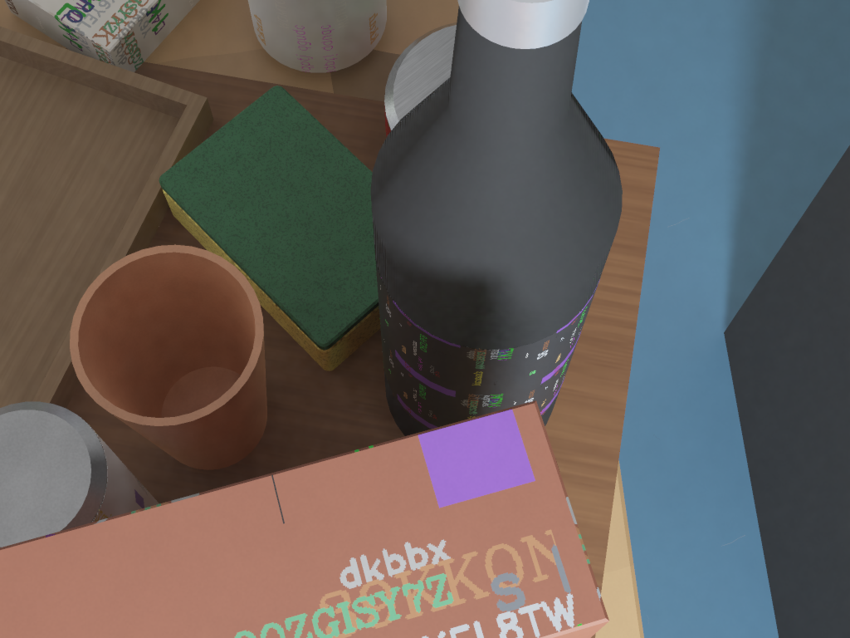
Query: From the camera's viewpoint, is the surface at 650,406 closer in than the surface at 207,210? (yes/no)
Result: no
Query: Camera-to-cup at 176,353 range?
Result: Its depth is about 519 mm.
Query: In this picture, how far from the camera is the sponge at 287,221?
Result: I'd estimate 532 mm.
Query: distance camera the surface at 485,360
Result: About 398 mm from the camera.
Query: Along the viewing direction, how far away is the surface at 338,280?
Result: I'd say 522 mm.
